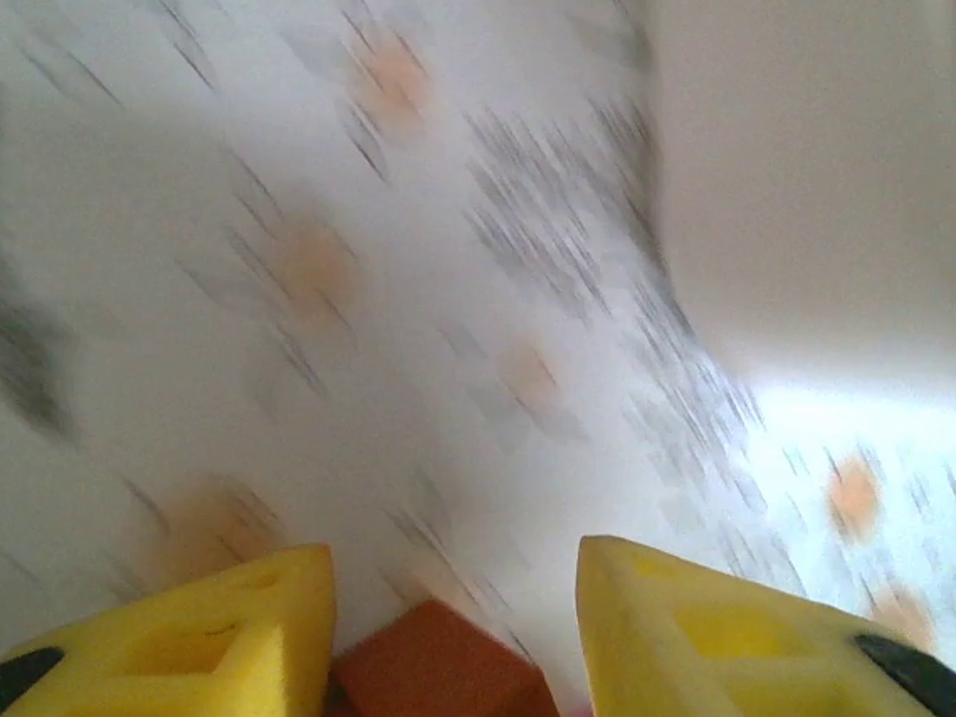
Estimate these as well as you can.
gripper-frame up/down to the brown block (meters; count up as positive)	-0.006
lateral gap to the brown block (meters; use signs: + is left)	+0.004
